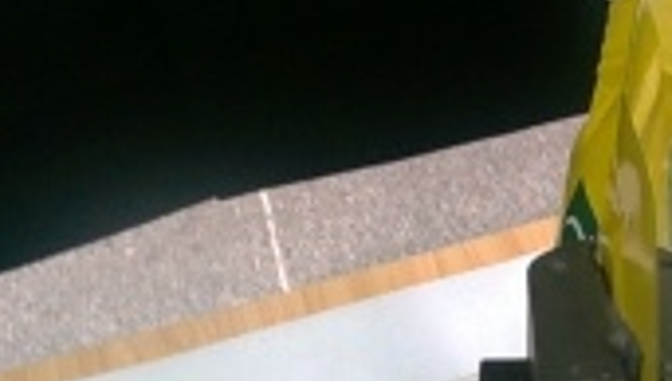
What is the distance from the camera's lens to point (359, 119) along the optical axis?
1311 millimetres

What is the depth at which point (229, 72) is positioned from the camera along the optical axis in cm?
122.3

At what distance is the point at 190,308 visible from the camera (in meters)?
1.410

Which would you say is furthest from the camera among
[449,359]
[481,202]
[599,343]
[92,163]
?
[481,202]

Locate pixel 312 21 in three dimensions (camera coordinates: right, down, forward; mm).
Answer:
(-24, -225, 1200)

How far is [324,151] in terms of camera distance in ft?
4.372

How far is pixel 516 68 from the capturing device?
1.305 m

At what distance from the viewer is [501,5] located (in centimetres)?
123.3

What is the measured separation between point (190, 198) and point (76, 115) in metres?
0.202

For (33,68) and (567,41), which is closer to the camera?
(33,68)

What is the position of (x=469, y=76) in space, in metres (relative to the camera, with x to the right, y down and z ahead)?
(0.205, -0.173, 1.302)

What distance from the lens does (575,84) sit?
134.7 centimetres

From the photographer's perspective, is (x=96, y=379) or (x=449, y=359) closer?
(x=449, y=359)

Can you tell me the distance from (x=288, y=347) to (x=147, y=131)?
87.0cm

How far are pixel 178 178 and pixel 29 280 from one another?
388 mm

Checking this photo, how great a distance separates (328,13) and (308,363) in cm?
84.0

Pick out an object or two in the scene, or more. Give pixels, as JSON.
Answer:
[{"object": "yellow spout pouch", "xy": [642, 147]}]

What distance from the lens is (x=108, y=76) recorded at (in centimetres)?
119.3
